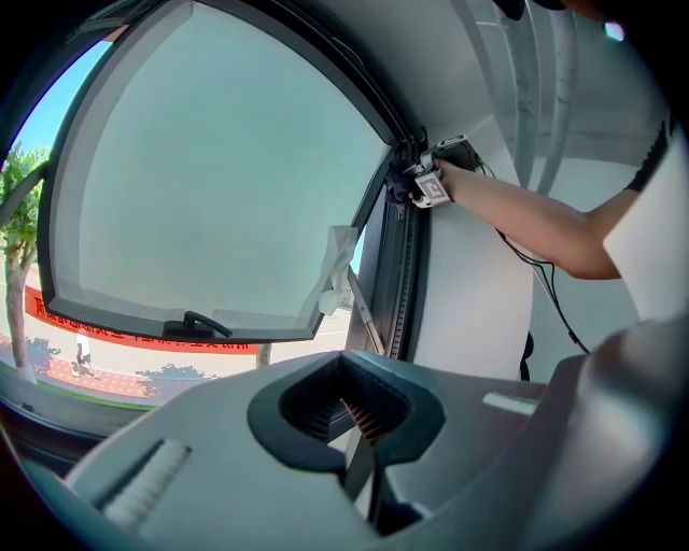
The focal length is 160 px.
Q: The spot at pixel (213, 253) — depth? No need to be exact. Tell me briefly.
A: Somewhere near 306 millimeters.
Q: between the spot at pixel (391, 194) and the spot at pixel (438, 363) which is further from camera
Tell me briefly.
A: The more distant is the spot at pixel (391, 194).
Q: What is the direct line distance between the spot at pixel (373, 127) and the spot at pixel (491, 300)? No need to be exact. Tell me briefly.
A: ~612 millimeters
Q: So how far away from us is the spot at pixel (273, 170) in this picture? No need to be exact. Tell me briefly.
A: Somewhere near 327 millimeters.
